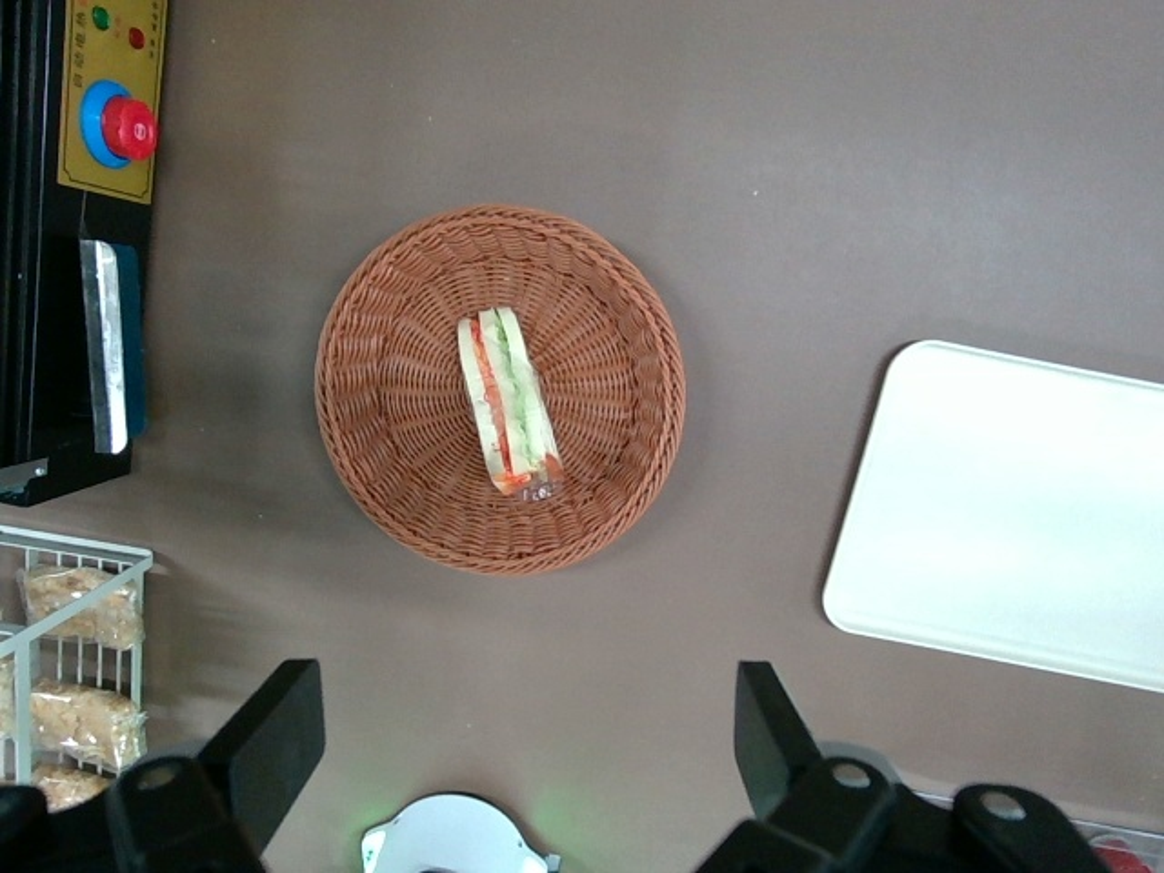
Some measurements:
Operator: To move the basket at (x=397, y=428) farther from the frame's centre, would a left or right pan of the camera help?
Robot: right
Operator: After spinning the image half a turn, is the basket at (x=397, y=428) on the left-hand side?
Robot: no
